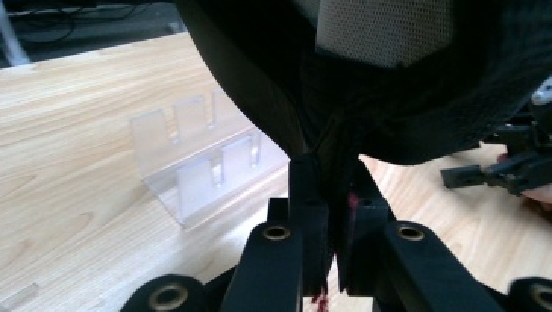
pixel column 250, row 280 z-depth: 59 mm
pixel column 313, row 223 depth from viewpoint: 80 mm
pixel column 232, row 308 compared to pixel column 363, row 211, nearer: pixel column 232, row 308
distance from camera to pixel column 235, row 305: 54 mm
